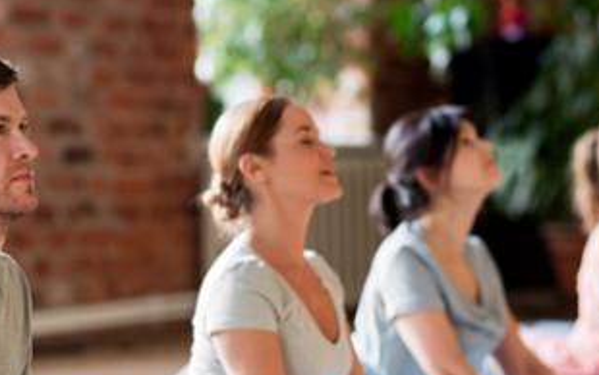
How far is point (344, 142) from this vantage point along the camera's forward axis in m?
9.04

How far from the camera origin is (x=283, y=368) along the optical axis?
3.53 meters

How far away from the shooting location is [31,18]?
7.22 m

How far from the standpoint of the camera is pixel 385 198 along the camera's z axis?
4434 millimetres

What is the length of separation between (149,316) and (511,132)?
167 centimetres

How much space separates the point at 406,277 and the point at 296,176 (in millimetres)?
755

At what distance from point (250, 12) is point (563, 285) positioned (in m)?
1.70

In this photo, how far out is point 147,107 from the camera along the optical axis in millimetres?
7845

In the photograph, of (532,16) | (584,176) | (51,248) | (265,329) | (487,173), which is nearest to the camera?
(265,329)

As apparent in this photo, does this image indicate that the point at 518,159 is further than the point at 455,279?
Yes

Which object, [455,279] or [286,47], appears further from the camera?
[286,47]

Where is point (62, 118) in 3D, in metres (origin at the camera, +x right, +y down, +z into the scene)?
(-0.79, -0.23, 7.40)

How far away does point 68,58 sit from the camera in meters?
7.41

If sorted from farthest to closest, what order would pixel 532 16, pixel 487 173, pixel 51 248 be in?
pixel 532 16 > pixel 51 248 > pixel 487 173

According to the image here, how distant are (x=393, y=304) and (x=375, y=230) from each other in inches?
183

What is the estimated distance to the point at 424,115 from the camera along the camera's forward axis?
4.39 metres

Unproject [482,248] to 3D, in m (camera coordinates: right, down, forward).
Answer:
(0.37, 0.12, 4.50)

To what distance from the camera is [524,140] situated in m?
8.49

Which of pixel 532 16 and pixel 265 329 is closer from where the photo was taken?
pixel 265 329

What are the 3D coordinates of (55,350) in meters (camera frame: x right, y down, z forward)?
(-0.81, 0.54, 7.36)

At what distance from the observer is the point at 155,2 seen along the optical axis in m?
7.85

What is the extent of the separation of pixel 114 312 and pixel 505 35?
2185 mm

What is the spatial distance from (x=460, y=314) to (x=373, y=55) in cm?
472
